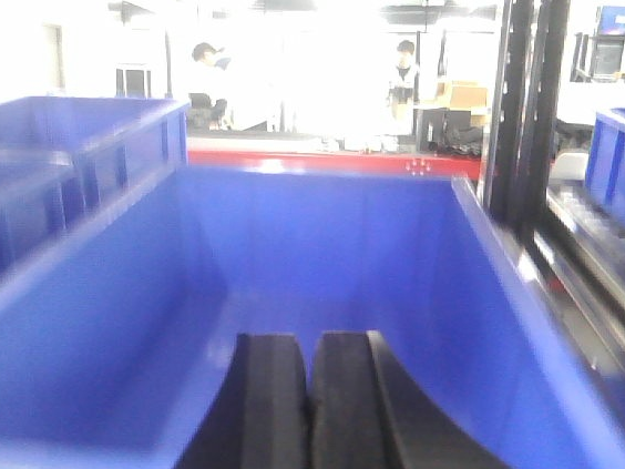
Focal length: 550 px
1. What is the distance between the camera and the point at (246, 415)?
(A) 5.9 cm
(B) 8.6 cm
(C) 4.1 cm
B
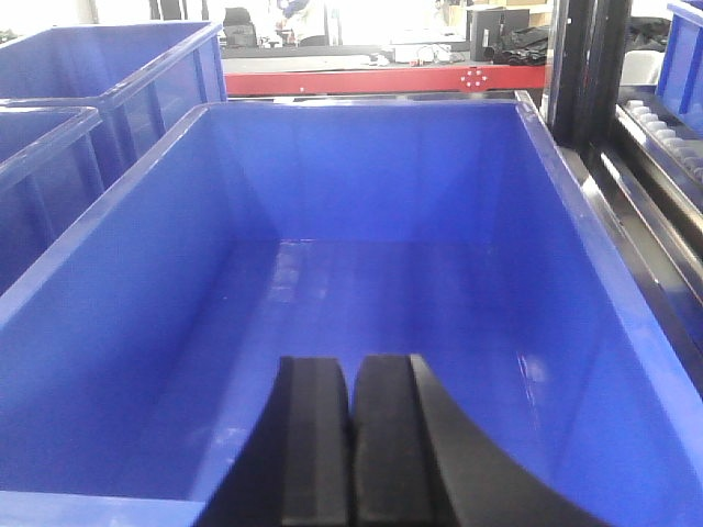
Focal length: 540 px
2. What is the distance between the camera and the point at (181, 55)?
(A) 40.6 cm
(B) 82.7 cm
B
